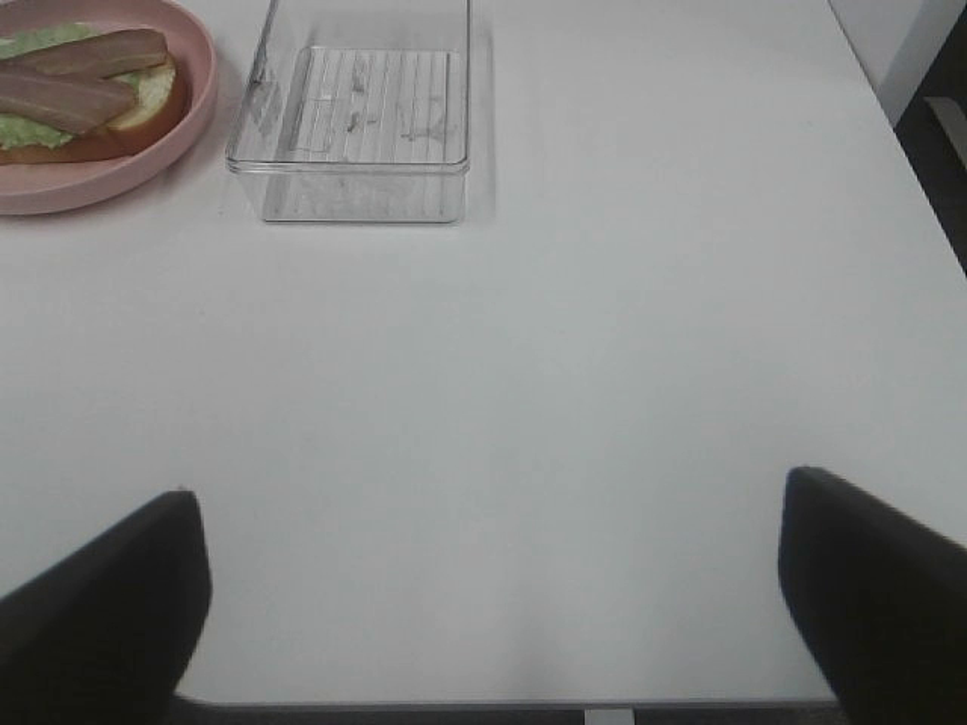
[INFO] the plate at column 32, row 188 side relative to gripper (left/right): left
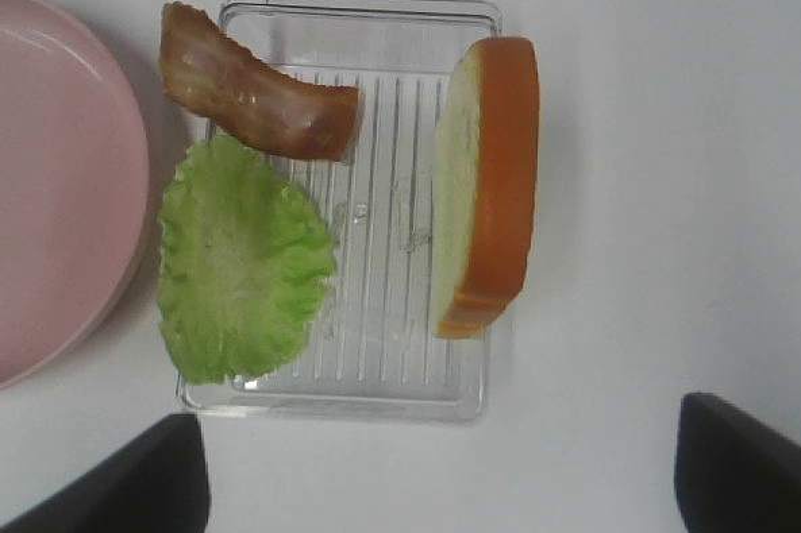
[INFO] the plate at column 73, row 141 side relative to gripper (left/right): left
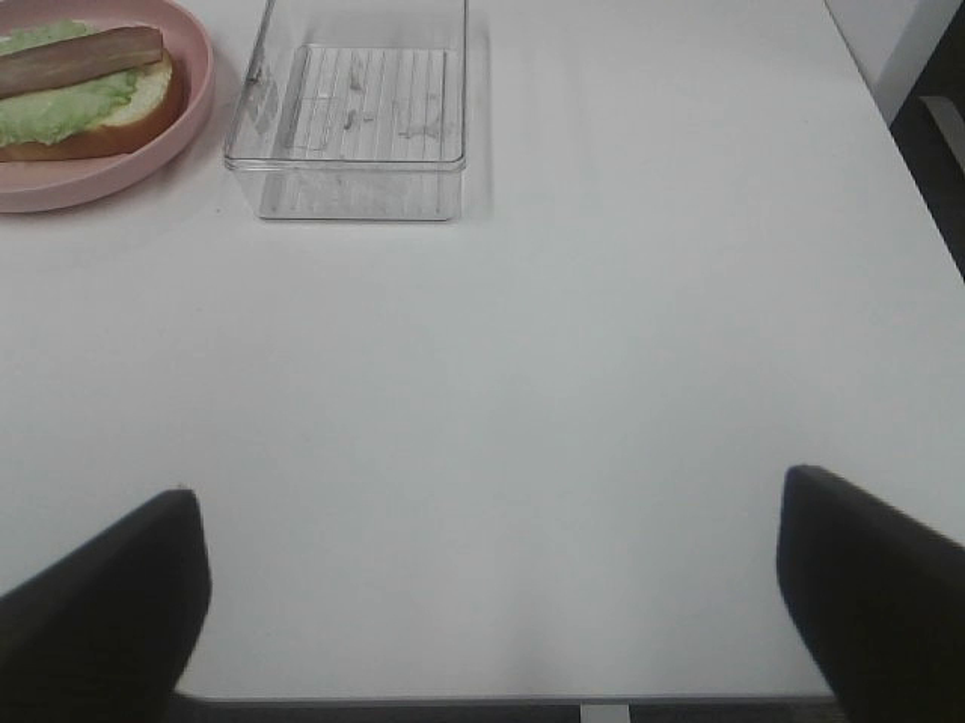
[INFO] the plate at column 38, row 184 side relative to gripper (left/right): left
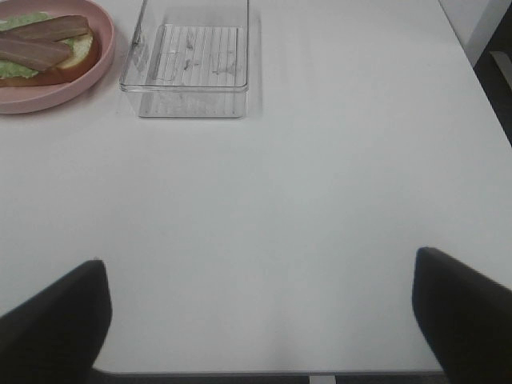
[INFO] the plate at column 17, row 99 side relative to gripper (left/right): left
